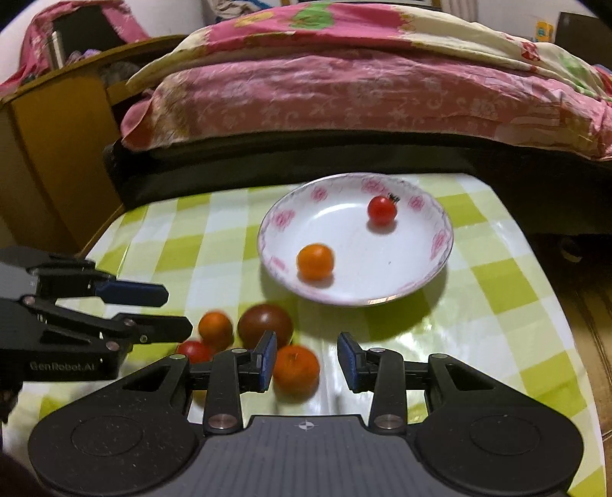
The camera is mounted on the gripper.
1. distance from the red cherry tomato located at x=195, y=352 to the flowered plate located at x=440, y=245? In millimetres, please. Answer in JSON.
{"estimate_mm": 225}
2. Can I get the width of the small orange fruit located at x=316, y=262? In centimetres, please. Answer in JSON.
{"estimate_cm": 3.3}
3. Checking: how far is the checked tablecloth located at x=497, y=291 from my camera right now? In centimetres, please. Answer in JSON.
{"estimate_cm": 21.7}
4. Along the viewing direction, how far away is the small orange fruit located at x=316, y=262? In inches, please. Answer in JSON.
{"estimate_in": 9.5}
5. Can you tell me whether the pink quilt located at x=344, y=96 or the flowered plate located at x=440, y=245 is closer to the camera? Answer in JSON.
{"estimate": "flowered plate"}
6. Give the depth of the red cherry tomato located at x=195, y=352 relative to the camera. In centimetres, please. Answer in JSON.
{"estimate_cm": 20.1}
